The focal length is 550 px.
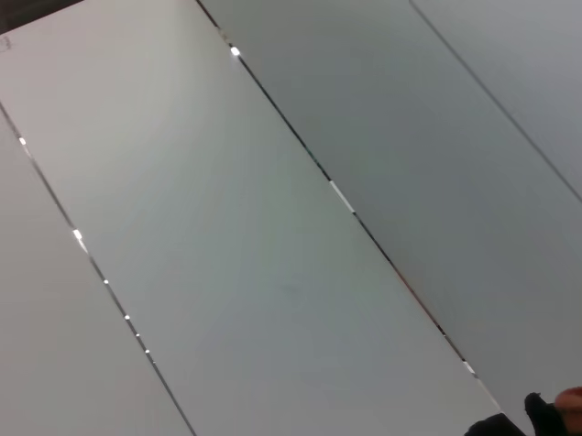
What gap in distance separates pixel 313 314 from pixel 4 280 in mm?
475

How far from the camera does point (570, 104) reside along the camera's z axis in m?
0.515

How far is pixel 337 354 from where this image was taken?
2.847ft

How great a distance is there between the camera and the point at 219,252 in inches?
35.74

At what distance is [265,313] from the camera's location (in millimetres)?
878

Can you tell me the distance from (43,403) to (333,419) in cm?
41.5

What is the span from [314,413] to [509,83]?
538 mm

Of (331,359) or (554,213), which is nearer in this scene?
(554,213)

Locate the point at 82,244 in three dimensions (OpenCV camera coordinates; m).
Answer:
(-0.330, 0.041, 0.886)

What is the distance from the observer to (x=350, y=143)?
0.868 m

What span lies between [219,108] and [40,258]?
39.4cm

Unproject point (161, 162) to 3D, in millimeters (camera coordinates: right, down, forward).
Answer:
(-222, -95, 958)

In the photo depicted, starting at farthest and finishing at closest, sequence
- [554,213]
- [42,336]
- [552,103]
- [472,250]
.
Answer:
[42,336] > [472,250] > [554,213] > [552,103]

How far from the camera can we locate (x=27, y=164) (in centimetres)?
92.7

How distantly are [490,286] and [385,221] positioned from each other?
206mm

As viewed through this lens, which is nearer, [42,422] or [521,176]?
[521,176]

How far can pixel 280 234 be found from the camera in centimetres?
93.2

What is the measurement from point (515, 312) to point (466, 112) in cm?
27.8

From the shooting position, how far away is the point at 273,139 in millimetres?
1002

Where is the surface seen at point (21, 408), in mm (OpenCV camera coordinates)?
(-377, 268, 787)

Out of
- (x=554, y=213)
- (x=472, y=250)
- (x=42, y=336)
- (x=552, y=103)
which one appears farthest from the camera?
(x=42, y=336)

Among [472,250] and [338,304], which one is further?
[338,304]

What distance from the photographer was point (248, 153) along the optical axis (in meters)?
0.985
